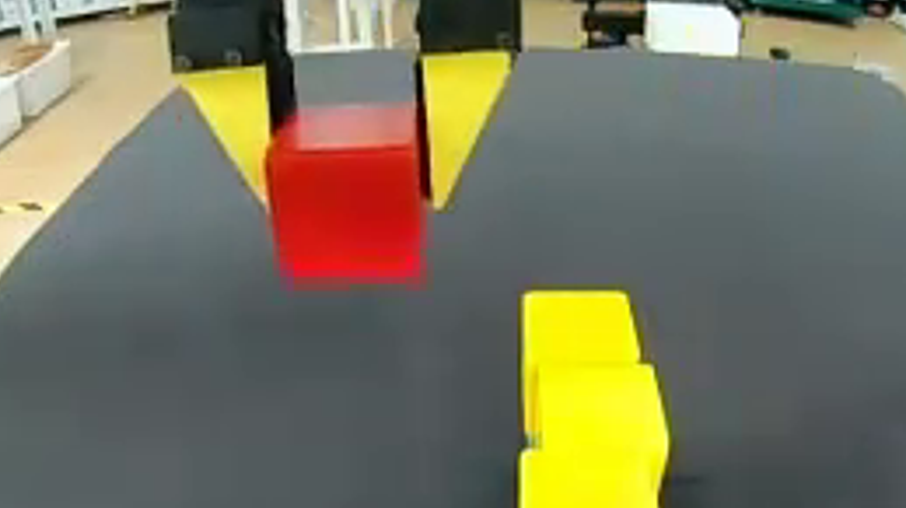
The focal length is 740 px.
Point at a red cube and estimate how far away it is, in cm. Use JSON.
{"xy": [344, 159], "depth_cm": 14.4}
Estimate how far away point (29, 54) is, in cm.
271.4
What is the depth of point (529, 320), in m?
0.210
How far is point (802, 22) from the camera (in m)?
3.512
